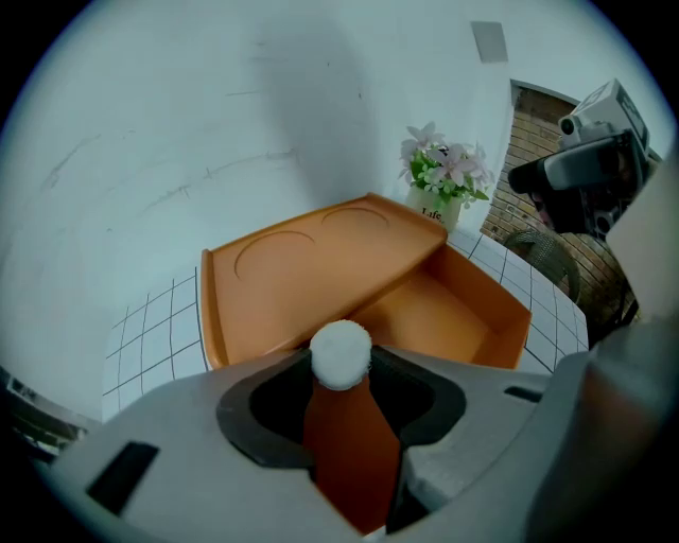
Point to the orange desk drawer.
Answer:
[450, 314]

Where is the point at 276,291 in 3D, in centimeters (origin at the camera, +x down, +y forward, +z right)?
(1.5, 11.2, -4.6)

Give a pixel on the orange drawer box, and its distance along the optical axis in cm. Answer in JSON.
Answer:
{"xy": [302, 272], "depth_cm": 12.5}

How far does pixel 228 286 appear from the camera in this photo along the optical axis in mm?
115

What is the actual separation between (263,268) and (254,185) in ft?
0.68

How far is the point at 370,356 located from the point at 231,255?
15.2cm

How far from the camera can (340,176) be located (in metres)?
0.33

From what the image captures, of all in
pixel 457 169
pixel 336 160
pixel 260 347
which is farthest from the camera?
pixel 336 160

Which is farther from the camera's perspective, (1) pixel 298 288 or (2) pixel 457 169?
(2) pixel 457 169

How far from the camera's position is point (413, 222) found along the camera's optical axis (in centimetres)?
18.0

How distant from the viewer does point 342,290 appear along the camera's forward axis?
0.11 metres

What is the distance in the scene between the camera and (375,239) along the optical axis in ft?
0.51

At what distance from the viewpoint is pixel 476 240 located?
27.6cm

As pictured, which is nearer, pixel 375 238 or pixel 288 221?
pixel 375 238

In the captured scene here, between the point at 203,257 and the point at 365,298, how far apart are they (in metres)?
0.16

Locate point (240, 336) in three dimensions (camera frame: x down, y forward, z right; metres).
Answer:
(0.042, 0.087, -0.063)

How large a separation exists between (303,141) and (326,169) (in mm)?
74

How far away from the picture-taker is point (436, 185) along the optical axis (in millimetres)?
236

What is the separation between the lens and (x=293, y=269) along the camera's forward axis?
0.13 m
